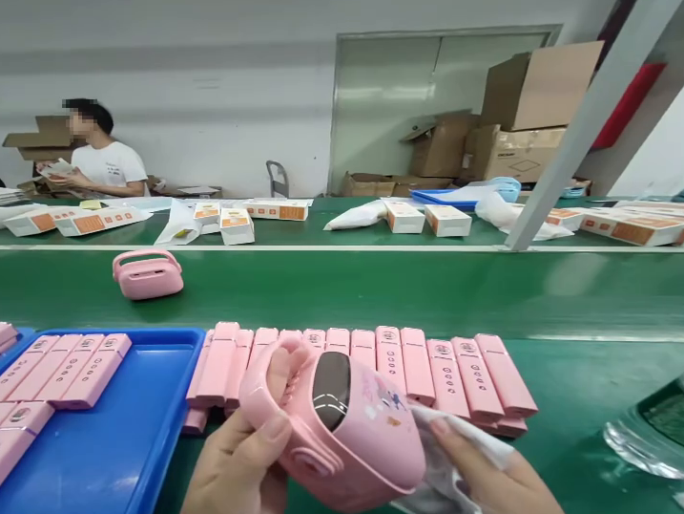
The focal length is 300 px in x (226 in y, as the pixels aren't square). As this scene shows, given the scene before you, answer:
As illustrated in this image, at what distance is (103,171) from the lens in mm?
1555

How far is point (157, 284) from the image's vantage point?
1.641 feet

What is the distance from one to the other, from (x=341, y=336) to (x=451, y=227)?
2.293 feet

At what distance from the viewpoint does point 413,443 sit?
0.558ft

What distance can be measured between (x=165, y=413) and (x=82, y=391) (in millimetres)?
109

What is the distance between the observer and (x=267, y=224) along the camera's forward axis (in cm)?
104.5

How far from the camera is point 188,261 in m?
0.775

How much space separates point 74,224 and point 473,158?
311.5 cm

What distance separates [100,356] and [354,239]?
2.614 feet

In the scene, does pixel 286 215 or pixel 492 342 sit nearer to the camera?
pixel 492 342

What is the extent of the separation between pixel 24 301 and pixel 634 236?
223.8 cm

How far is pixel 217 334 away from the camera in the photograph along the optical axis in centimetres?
32.8

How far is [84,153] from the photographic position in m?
1.479

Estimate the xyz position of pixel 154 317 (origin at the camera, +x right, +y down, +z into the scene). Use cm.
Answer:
(-39.2, 16.6, 55.3)

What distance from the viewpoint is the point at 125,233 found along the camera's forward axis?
37.30 inches

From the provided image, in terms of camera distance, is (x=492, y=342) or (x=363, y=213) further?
(x=363, y=213)

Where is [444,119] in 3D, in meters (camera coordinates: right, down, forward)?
(0.817, -1.515, 2.853)

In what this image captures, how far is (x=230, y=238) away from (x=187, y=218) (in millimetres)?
195

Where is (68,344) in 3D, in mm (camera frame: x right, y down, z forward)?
(-366, 155, 329)

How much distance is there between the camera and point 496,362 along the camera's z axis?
15.04 inches
